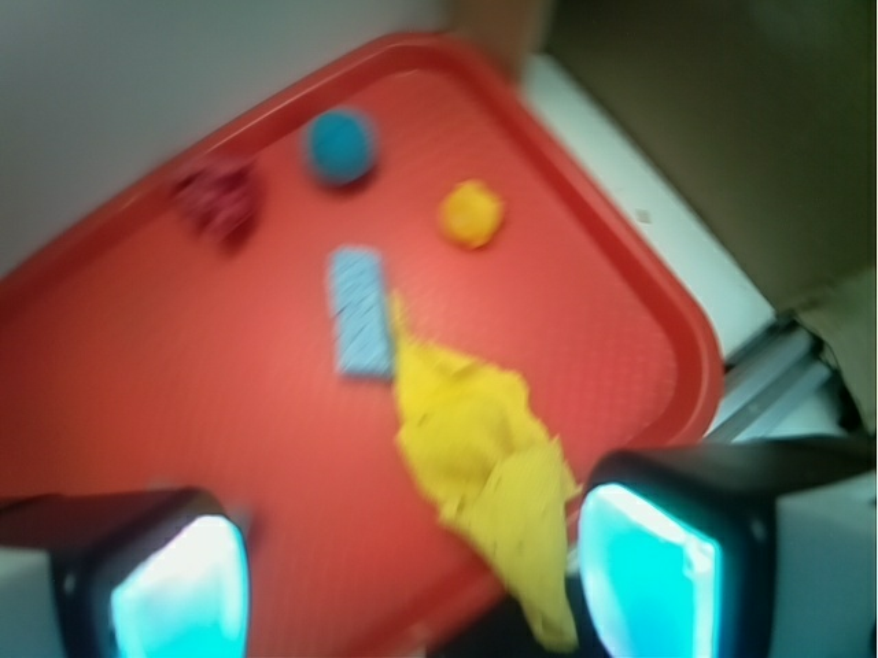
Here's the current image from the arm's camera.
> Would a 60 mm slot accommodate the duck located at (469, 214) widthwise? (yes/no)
yes
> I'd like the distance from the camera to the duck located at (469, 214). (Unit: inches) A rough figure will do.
10
